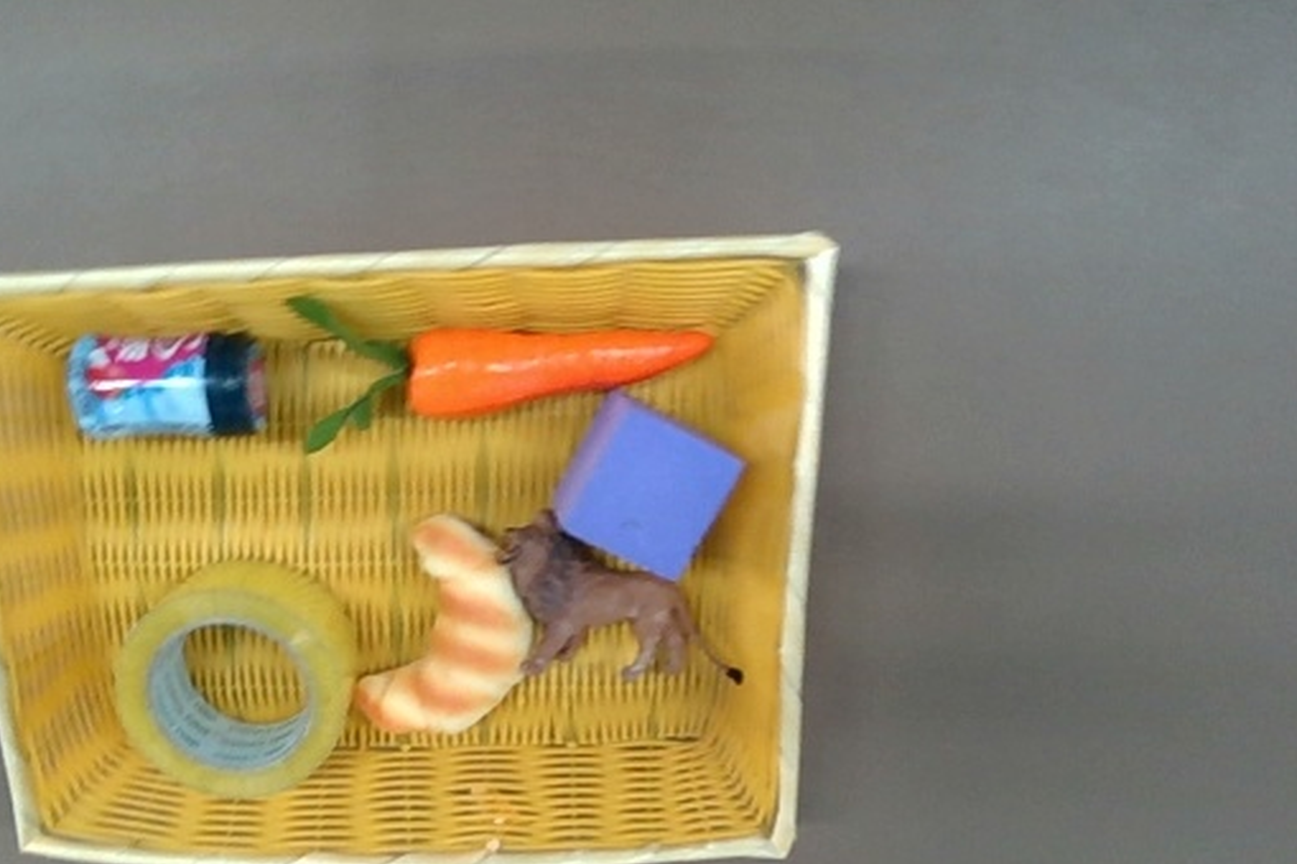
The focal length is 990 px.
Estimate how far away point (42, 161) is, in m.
0.46
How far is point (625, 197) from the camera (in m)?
0.46
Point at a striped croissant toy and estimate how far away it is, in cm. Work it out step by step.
Location: (470, 666)
Edge pixels: (421, 730), (490, 541)
Size in pixels = sqrt((490 - 421)^2 + (730 - 541)^2) = 201 px
Actual size: about 10.2 cm
Distance from the camera = focal length * actual size / size in pixels = 990 * 10.2 / 201 = 50.2 cm
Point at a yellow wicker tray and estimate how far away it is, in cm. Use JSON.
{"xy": [594, 768], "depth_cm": 52.2}
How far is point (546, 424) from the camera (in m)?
0.49
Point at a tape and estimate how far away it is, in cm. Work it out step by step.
Location: (225, 755)
Edge pixels: (156, 765), (327, 594)
Size in pixels = sqrt((327 - 156)^2 + (765 - 594)^2) = 242 px
Actual size: about 12.0 cm
Distance from the camera = focal length * actual size / size in pixels = 990 * 12.0 / 242 = 49.1 cm
